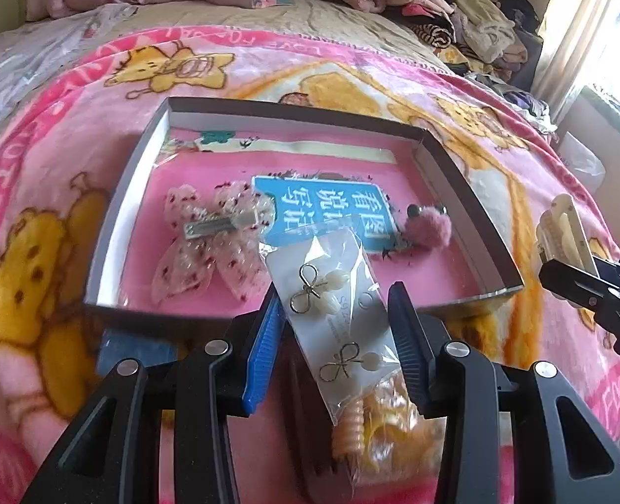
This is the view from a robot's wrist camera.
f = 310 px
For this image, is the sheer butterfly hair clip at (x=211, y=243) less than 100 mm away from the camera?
No
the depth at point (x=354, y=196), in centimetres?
I'd estimate 27.5 cm.
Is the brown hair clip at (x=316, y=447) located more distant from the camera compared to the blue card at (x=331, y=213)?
No
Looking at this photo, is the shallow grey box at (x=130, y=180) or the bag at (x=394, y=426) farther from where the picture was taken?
It's the shallow grey box.
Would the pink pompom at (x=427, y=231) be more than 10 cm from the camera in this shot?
Yes
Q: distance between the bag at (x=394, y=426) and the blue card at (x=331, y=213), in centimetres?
Roughly 17.2 cm.
